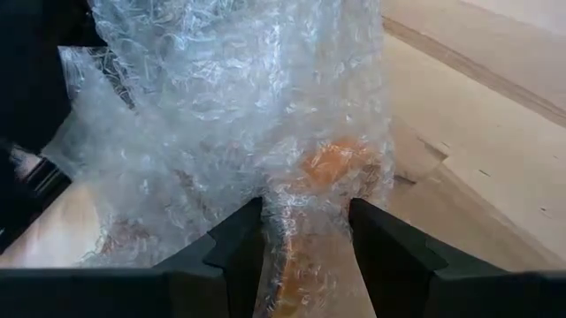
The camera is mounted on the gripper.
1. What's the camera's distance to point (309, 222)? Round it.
The camera sees point (309, 222) at a depth of 0.10 meters.
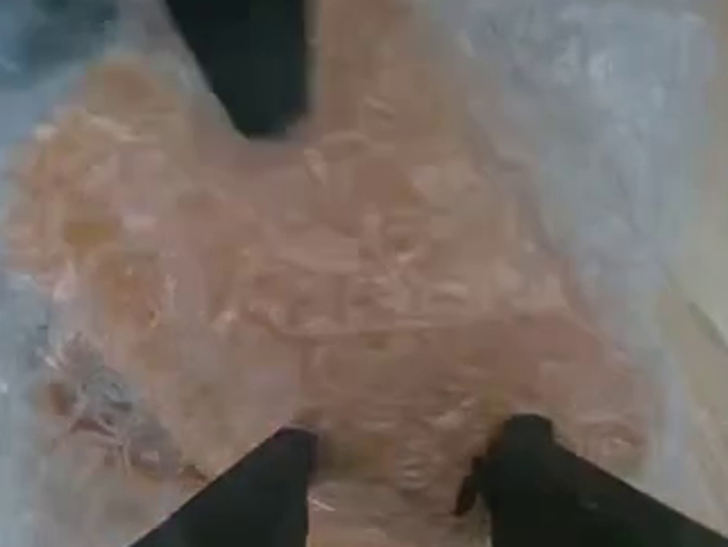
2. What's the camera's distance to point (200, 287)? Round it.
The camera sees point (200, 287) at a depth of 0.13 meters.
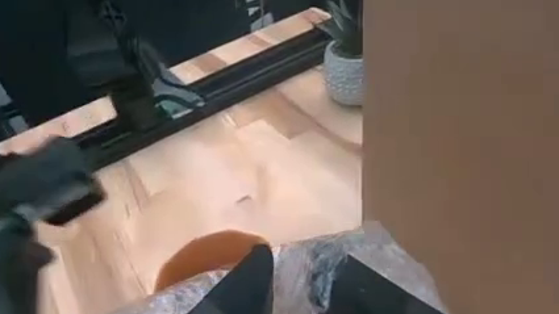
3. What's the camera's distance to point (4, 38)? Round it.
The camera sees point (4, 38) at a depth of 1.08 meters.
